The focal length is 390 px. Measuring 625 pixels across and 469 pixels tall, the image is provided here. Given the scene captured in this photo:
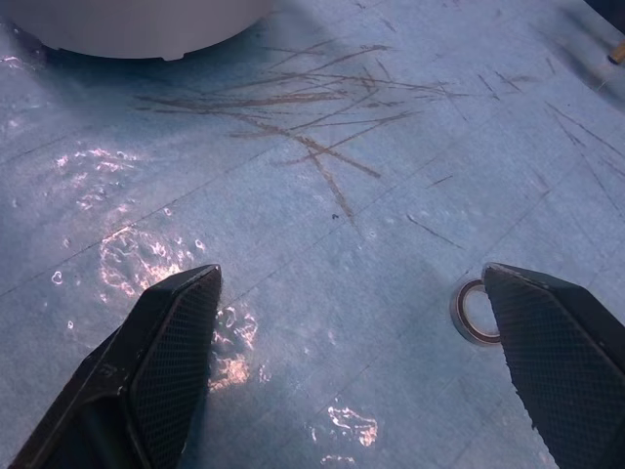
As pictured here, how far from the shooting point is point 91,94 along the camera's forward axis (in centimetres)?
12.4

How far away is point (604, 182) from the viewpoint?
0.155 m

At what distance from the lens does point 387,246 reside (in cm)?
12.3

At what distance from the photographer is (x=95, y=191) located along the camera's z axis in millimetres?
112

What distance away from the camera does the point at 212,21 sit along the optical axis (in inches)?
4.74

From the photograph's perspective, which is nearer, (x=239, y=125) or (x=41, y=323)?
(x=41, y=323)

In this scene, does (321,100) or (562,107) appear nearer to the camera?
(321,100)

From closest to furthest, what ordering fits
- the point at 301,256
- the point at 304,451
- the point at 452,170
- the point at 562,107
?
the point at 304,451
the point at 301,256
the point at 452,170
the point at 562,107

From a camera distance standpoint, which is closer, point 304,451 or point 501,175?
point 304,451

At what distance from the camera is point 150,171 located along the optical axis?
0.118 m

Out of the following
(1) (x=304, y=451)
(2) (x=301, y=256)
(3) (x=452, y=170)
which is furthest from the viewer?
(3) (x=452, y=170)

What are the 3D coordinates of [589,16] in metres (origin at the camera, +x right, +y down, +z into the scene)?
(0.150, -0.116, 0.203)

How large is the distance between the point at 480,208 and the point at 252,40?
107 mm

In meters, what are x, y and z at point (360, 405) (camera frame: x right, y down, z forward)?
(0.014, 0.045, 0.102)

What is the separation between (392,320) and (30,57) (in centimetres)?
14.4

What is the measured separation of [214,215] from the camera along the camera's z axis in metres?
0.116

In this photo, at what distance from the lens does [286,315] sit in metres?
0.108

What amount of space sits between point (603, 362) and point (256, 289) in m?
0.078

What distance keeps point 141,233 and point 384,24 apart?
13.6 cm

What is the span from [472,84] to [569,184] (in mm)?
57

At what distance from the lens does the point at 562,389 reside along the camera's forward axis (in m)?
0.070

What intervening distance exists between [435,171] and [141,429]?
0.120 m

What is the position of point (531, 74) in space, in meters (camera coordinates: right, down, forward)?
(0.103, -0.073, 0.174)
